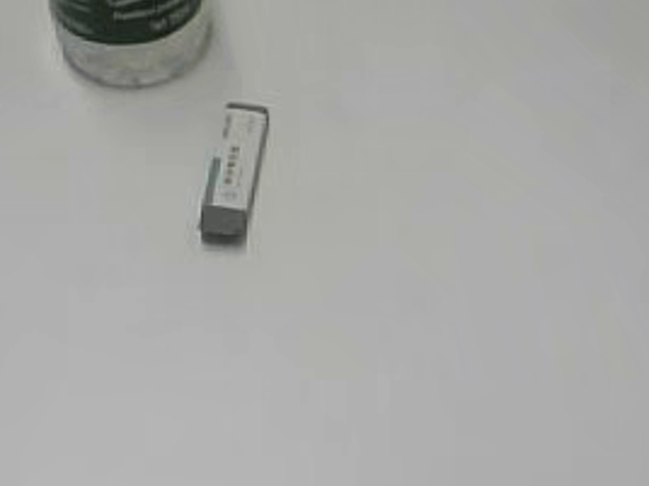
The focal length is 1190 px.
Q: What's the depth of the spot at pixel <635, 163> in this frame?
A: Depth: 0.429 m.
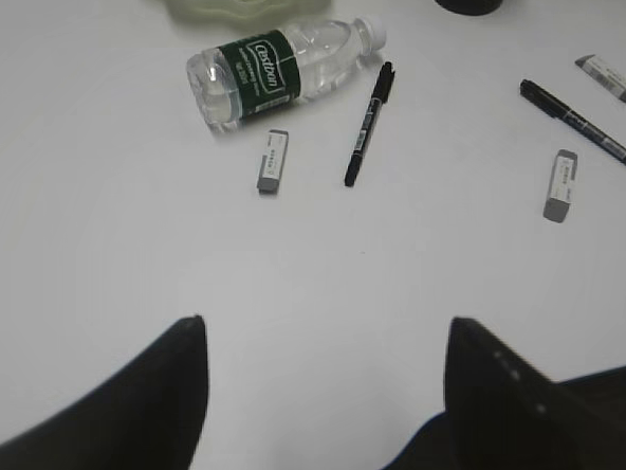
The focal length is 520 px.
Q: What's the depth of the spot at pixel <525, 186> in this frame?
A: Depth: 0.421 m.
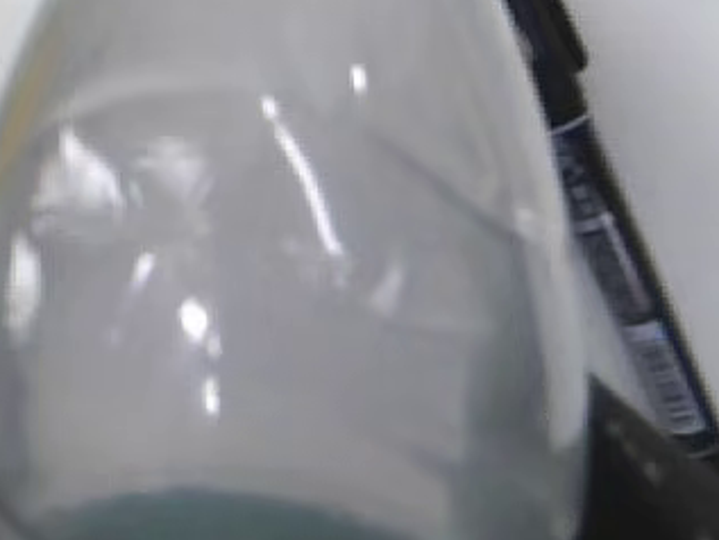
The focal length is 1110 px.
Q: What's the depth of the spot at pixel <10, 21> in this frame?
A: Depth: 0.187 m.
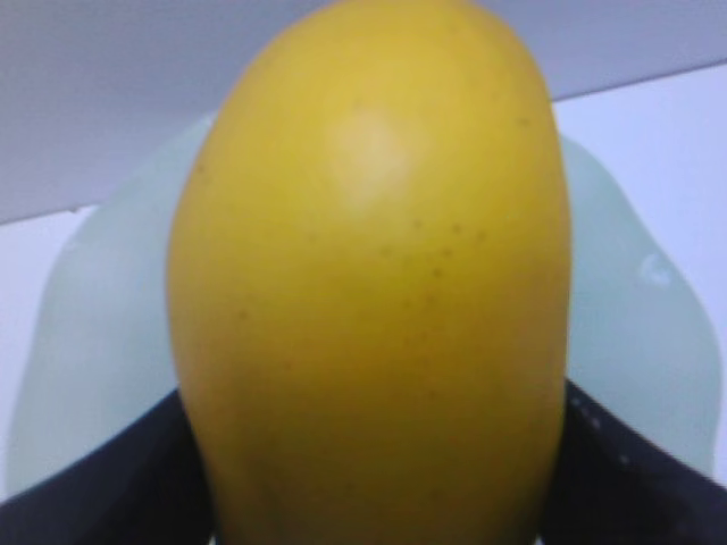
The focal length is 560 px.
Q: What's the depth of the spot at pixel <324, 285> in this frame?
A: Depth: 0.071 m.
